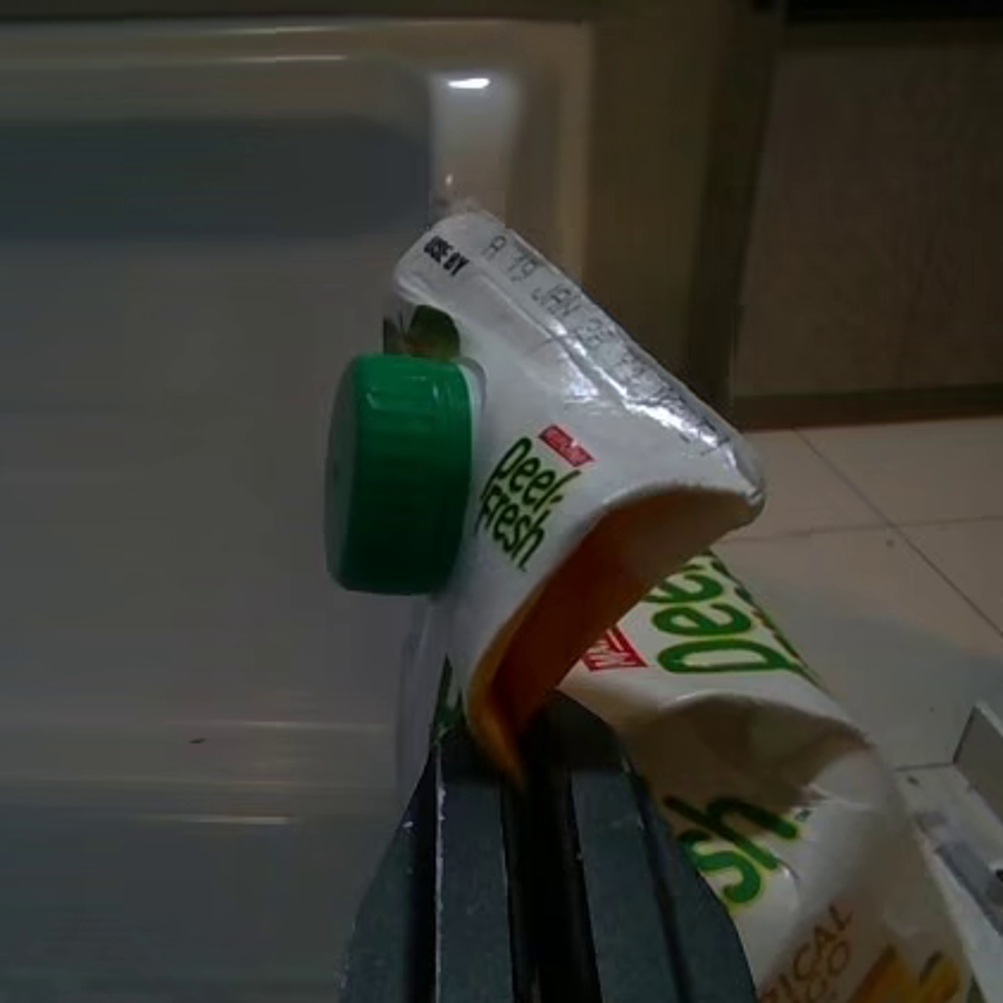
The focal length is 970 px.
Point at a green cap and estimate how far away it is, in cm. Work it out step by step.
Location: (399, 439)
Edge pixels: (392, 594), (404, 356)
Apparent size = sqrt((404 - 392)^2 + (594 - 356)^2) = 238 px
Actual size ≈ 2.6 cm
Distance from the camera = focal length * actual size / apparent size = 970 * 2.6 / 238 = 10.6 cm
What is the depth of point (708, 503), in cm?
7.9
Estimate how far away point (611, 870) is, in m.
0.075
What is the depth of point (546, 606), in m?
0.087
